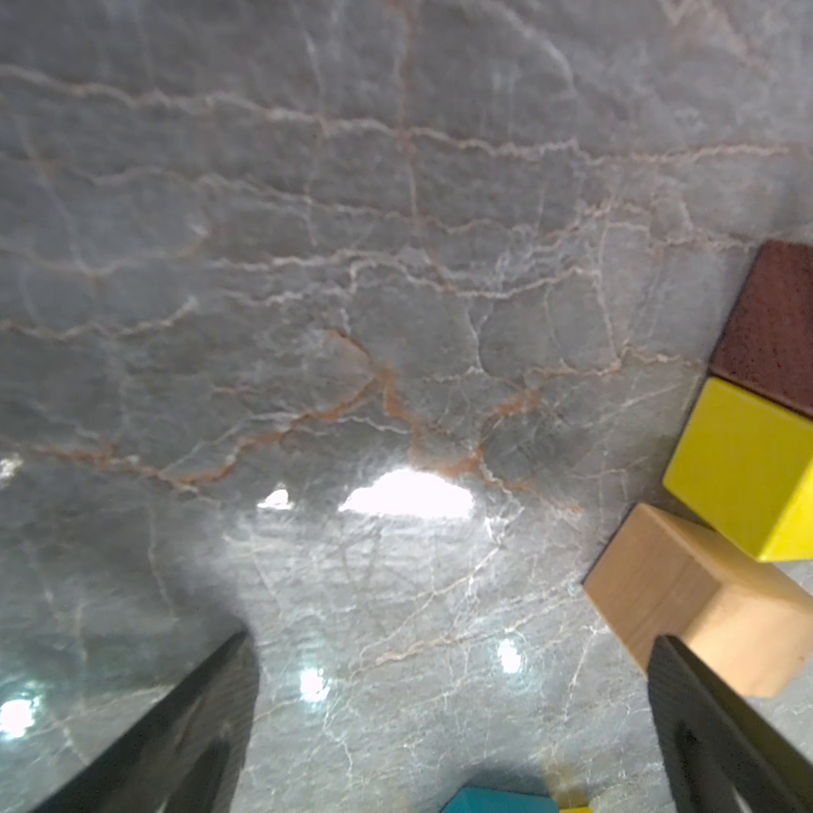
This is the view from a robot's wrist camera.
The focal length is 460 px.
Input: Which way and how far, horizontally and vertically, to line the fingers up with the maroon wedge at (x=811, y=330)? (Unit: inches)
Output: right by 2.8 in, up by 2.4 in
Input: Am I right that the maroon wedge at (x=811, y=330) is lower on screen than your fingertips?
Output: no
